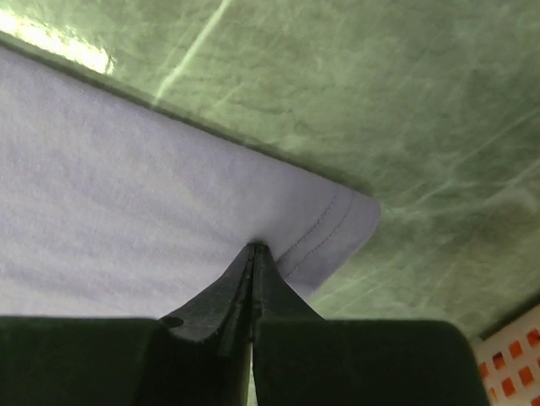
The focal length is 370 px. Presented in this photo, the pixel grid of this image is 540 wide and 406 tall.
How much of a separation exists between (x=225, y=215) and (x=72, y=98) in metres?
0.063

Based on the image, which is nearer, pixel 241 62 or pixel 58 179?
pixel 241 62

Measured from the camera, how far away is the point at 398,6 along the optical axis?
98 mm

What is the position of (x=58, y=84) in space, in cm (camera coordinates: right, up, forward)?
(-6.1, 3.4, 10.6)

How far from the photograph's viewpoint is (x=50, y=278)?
0.513 ft

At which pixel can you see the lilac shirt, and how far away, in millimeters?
[104, 173], 125 millimeters

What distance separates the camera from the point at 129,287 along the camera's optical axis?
16.3 centimetres

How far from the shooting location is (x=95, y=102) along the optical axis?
0.360ft

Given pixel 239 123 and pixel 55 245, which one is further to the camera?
pixel 55 245

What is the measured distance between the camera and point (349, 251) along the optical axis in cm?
15.1

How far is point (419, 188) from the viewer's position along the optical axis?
136mm

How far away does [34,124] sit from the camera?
4.43 inches

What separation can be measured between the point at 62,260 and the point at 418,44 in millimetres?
152

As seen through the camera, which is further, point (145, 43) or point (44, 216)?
point (44, 216)

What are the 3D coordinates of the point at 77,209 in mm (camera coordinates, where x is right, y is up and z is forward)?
(-71, -2, 134)

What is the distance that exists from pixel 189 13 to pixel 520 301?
0.650 ft

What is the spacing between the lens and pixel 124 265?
15.4 cm
